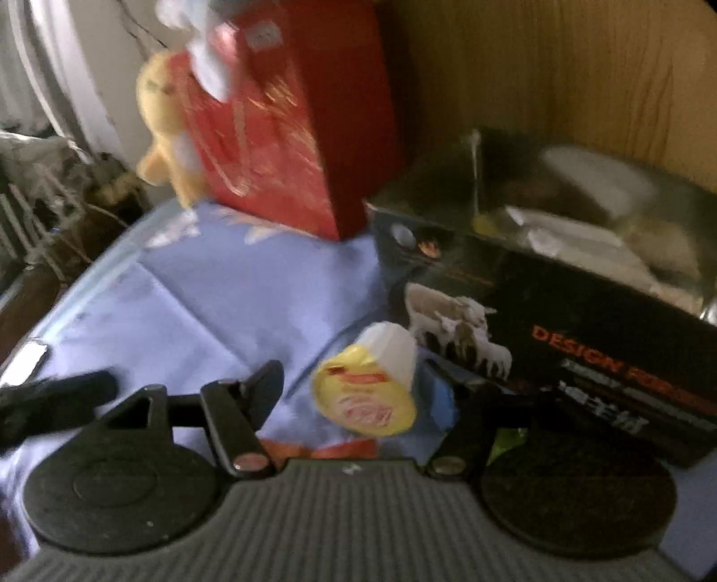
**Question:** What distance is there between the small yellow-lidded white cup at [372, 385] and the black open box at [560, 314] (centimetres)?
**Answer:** The distance is about 6.7 centimetres.

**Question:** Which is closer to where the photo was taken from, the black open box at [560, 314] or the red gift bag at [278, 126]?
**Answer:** It looks like the black open box is nearer.

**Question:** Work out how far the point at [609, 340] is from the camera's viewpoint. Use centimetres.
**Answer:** The camera is 8.5 centimetres from the point at [609, 340].

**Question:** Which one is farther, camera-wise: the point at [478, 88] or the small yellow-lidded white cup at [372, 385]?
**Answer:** My answer is the point at [478, 88].

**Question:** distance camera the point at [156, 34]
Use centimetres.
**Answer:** It's roughly 37.9 centimetres from the lens.

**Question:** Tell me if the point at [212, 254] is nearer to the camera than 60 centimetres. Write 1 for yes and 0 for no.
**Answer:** 1

